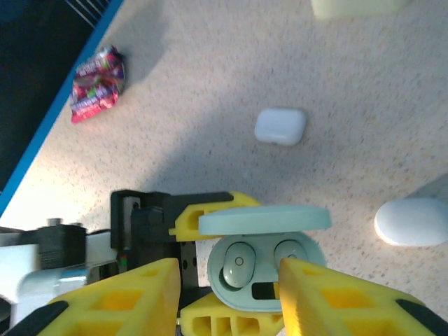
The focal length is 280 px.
[INFO] gap fingertips the charging case at <263, 278> (mm): 47
